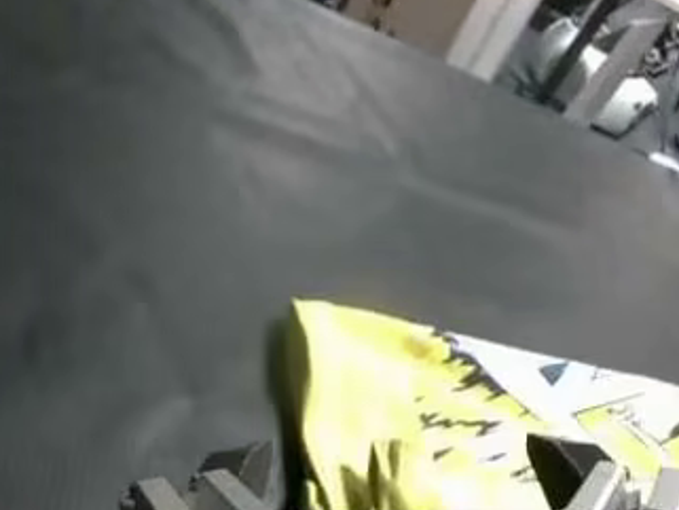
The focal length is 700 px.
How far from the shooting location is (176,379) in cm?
25.9

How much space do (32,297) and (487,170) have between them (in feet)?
1.066

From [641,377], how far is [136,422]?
10.67 inches

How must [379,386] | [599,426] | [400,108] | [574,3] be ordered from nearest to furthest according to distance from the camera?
[379,386] → [599,426] → [400,108] → [574,3]

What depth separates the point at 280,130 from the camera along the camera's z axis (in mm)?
408

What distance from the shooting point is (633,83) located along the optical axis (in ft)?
9.416

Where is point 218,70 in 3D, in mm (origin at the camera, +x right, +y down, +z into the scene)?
(-71, -109, 424)

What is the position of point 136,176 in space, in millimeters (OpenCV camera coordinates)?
(-93, -36, 328)

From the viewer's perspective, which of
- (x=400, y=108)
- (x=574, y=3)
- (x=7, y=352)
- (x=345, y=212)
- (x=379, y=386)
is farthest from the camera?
(x=574, y=3)

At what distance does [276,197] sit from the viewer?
36.4cm

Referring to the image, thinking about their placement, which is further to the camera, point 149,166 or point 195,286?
point 149,166

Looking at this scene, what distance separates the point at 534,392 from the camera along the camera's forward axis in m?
0.326

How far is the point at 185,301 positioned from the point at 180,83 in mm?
161

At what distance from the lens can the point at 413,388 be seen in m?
0.294

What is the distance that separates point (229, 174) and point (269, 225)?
37 mm

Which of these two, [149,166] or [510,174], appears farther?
[510,174]

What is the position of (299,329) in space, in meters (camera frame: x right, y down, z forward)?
(-0.016, 0.030, 0.283)

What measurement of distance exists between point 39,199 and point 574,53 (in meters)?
2.393

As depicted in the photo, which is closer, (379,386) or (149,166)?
(379,386)

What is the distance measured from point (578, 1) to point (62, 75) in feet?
12.895

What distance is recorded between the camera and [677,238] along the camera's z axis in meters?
0.555

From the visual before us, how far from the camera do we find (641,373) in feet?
1.312

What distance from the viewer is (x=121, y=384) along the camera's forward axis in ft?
0.812
